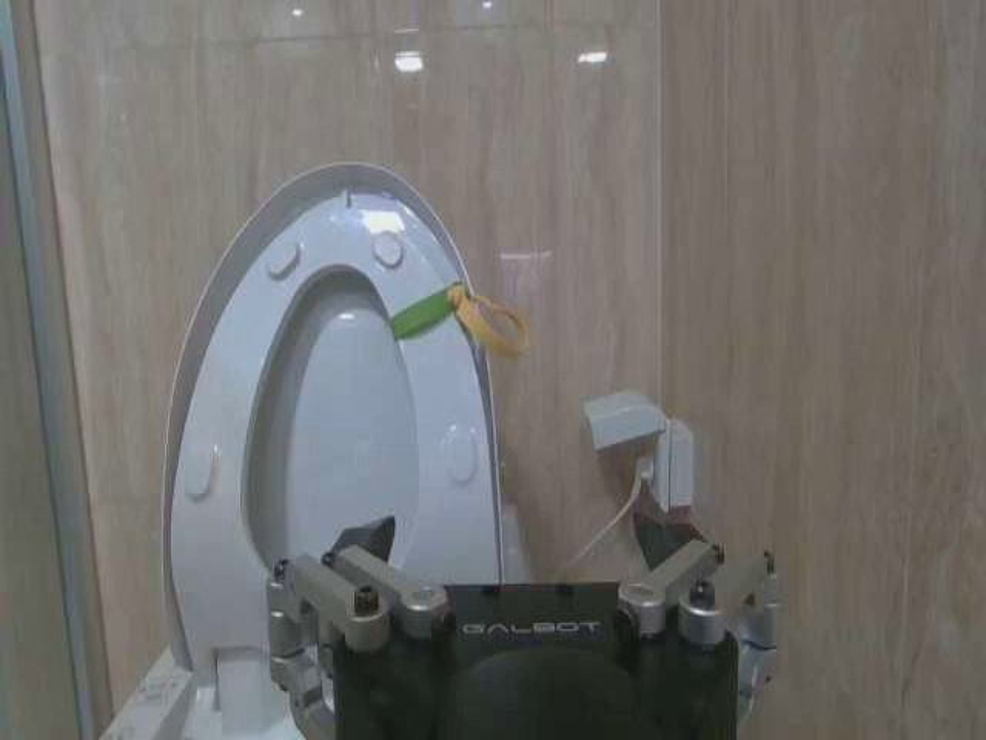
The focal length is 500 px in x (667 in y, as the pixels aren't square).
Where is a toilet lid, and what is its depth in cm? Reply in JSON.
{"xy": [313, 424], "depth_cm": 60.6}
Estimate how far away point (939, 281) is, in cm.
33.6
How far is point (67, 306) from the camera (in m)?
0.878
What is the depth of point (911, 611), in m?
0.361
